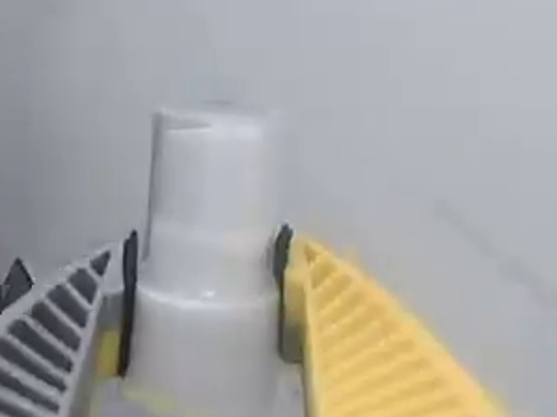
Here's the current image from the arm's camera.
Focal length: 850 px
Which one is closer to the lens, the spot at pixel (54, 220) or the spot at pixel (349, 105), in this image? Format: JSON
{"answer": "spot at pixel (349, 105)"}
Is it the spot at pixel (528, 86) or the spot at pixel (183, 10) that's farther from the camera? Format: JSON
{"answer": "spot at pixel (183, 10)"}
Which one is more in the foreground, the spot at pixel (103, 103) or the spot at pixel (511, 203)? Format: JSON
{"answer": "spot at pixel (511, 203)"}
